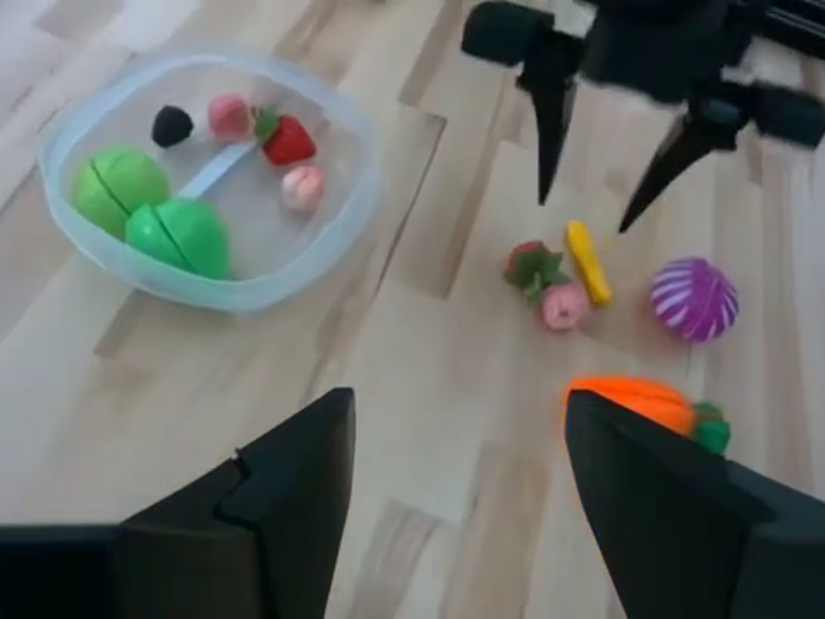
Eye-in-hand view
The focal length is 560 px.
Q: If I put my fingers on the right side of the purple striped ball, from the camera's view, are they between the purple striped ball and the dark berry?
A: no
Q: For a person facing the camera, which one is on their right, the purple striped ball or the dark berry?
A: the dark berry
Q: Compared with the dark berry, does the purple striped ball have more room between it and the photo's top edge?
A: yes
